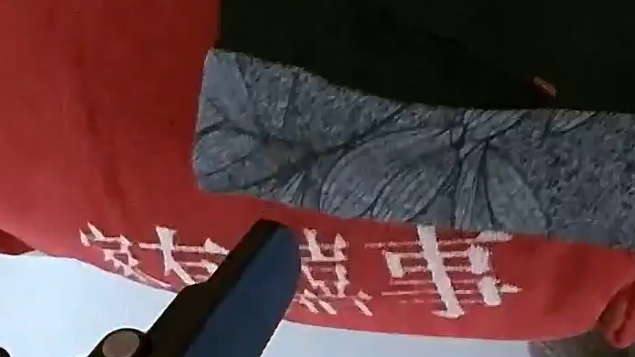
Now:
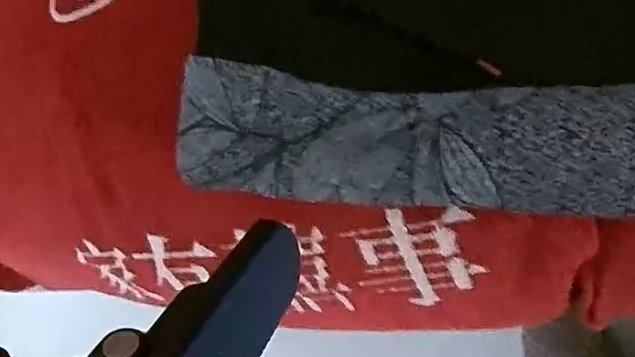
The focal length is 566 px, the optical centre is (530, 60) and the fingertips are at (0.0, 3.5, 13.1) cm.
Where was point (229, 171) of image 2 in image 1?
[250, 180]
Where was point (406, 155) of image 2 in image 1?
[449, 177]
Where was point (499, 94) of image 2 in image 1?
[554, 117]
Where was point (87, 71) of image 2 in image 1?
[97, 52]
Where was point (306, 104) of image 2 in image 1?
[339, 113]
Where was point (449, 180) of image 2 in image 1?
[494, 207]
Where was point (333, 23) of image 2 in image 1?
[369, 25]
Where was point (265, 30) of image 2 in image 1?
[295, 26]
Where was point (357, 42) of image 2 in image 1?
[396, 48]
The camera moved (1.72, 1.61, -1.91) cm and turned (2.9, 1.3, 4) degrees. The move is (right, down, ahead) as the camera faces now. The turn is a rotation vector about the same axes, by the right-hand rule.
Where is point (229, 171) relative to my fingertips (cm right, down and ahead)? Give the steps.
Same point in image 1: (250, 180)
Lens distortion: large, but it has little effect on this depth
With the camera's turn undone = (250, 180) rotated by (-2.9, -1.3, -4) degrees = (240, 232)
Shift in y = 232 - 171 = 61 px
Pixels from centre = 232 - 60 = 172 px
Depth = (focal length × move down - pixels from centre × move ahead) / shift = (566 × 1.61 - 172 × (-1.91)) / 61 = (911.26 - (-328.52)) / 61 = 1239.78 / 61 = 20.3 cm
Right of the camera ≈ -12.2 cm
Down from the camera ≈ 4.5 cm
From the fingertips = (right, down, depth) - fingertips = (-12.2, 4.5, 20.3) - (0.0, 3.5, 13.1) = (-12.2, 1.0, 7.2) cm
Between the fingers? no
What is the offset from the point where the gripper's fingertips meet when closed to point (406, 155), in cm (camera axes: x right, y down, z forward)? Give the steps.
Same point in image 1: (449, 177)
Lens distortion: small
With the camera's turn undone = (449, 177) rotated by (-2.9, -1.3, -4) degrees = (444, 214)
Shift in y = 214 - 155 = 59 px
Pixels from centre = 214 - 60 = 154 px
Depth = (focal length × move down - pixels from centre × move ahead) / shift = (566 × 1.61 - 154 × (-1.91)) / 59 = (911.26 - (-294.14)) / 59 = 1205.4 / 59 = 20.4 cm
Right of the camera ≈ -4.6 cm
Down from the camera ≈ 3.5 cm
From the fingertips = (right, down, depth) - fingertips = (-4.6, 3.5, 20.4) - (0.0, 3.5, 13.1) = (-4.6, 0.0, 7.3) cm
Between the fingers? no
